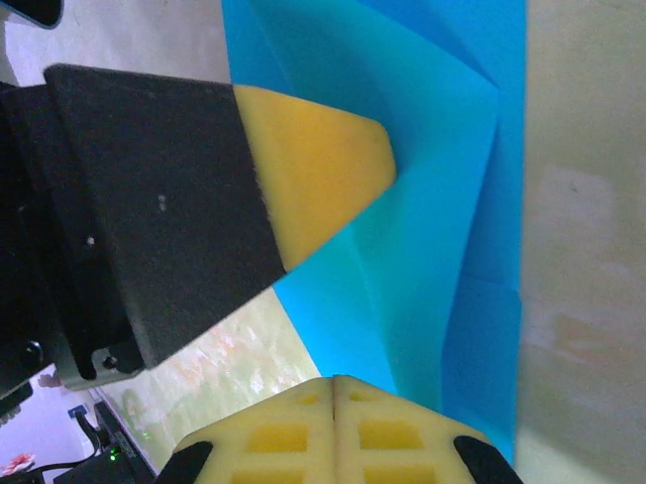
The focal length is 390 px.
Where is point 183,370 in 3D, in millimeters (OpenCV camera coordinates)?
(-88, 79, 242)

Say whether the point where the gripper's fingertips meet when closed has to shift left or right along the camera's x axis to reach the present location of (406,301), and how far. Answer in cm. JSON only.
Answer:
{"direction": "right", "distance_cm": 2.0}

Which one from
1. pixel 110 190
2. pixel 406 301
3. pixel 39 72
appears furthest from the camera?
pixel 39 72

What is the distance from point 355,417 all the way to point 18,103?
81 mm

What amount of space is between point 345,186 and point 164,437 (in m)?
0.312

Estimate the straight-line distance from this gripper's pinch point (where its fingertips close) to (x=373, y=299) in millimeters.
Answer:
31

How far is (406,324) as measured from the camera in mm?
106

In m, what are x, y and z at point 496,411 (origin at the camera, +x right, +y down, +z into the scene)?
(0.040, 0.040, 0.092)

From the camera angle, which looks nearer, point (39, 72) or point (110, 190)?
point (110, 190)

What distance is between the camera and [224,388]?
0.666 feet

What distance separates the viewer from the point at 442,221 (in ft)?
0.301

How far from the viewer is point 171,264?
6.7 centimetres

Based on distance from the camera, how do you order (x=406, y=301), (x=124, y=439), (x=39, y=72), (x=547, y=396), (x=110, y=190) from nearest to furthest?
(x=110, y=190) < (x=547, y=396) < (x=406, y=301) < (x=39, y=72) < (x=124, y=439)

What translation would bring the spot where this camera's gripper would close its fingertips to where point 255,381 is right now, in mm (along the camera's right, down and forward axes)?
(-33, 26, 83)

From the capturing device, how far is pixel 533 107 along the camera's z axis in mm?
73

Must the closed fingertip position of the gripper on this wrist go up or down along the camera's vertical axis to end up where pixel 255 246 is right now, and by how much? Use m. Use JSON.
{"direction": "up", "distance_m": 0.036}

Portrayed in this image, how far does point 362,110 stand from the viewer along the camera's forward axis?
101 mm

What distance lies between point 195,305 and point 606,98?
78 millimetres

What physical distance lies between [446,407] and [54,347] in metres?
0.093

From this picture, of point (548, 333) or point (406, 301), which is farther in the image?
point (406, 301)

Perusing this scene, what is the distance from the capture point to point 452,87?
0.083 metres

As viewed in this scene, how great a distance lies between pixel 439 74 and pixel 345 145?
26 mm

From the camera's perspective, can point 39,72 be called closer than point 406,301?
No

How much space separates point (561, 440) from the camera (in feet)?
0.271

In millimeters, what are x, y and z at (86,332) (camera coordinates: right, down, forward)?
(-52, 19, 84)

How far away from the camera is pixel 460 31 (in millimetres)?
79

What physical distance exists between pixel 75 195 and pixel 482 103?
0.264 ft
